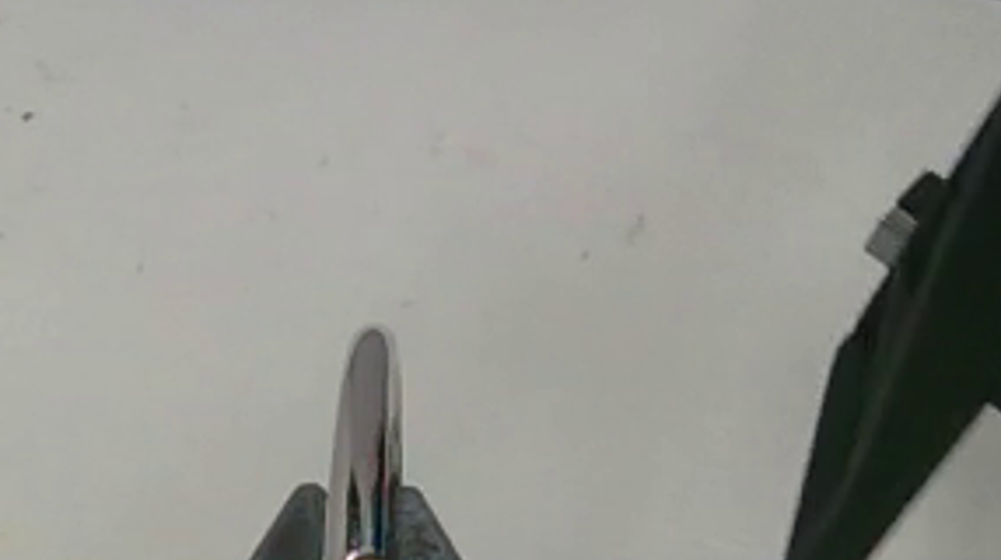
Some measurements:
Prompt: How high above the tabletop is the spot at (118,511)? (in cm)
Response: 0.0

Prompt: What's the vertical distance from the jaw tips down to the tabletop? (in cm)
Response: 26.4

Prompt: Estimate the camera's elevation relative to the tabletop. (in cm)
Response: 38.9

